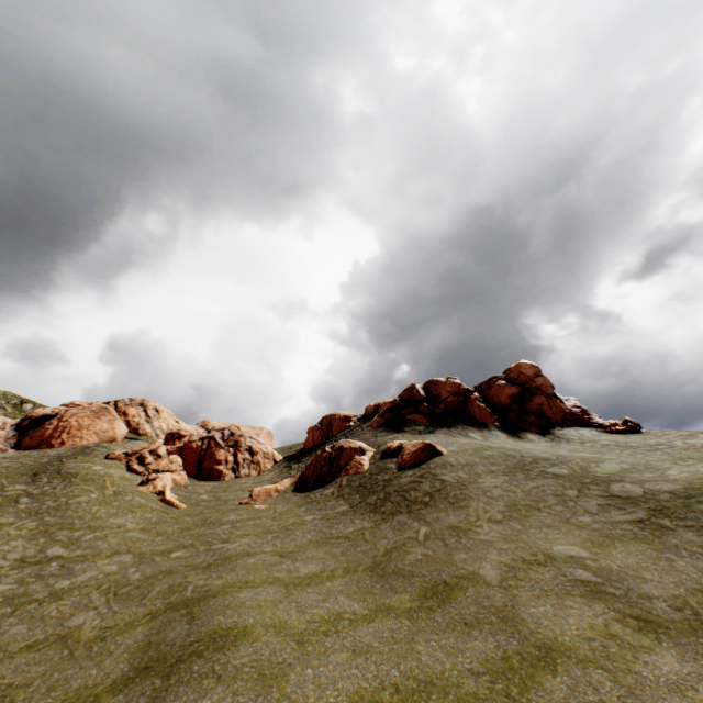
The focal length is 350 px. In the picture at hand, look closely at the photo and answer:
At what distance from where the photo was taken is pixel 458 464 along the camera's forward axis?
2064 cm

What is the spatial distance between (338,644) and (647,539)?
37.3ft

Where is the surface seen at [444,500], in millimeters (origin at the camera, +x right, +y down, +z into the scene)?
(4534, 7271, 17172)

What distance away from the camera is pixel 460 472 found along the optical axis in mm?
19500

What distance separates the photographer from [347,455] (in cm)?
2681

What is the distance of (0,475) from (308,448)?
2552cm

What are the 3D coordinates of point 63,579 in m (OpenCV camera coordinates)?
(-11.57, 9.15, 14.11)

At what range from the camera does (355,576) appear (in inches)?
491

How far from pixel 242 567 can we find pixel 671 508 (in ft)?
55.5

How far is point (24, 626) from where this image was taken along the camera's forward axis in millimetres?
11156

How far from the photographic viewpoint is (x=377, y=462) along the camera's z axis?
80.3 feet

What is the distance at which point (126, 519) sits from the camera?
67.9 ft

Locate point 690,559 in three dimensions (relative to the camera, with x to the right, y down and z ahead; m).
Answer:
(10.64, 6.54, 11.04)

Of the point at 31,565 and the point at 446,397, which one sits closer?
the point at 31,565

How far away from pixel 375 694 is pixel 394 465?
1601 centimetres

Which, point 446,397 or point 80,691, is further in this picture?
point 446,397

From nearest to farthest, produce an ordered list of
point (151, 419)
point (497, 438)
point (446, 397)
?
point (497, 438), point (446, 397), point (151, 419)

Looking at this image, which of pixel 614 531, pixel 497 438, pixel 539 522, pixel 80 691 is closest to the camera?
pixel 80 691

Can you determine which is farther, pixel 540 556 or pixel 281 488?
pixel 281 488

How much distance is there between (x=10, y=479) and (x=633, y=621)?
109 feet

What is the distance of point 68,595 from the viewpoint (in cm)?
1289

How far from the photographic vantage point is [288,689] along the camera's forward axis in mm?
7219

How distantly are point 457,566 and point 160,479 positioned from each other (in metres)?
23.9
